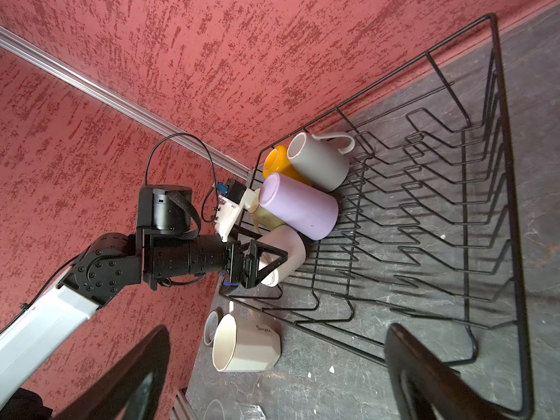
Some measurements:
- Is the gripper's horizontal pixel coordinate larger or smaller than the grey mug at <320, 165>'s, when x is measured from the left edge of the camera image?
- smaller
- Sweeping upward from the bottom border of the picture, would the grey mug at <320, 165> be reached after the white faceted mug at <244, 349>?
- yes
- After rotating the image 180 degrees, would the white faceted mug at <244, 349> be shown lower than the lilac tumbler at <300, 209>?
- no
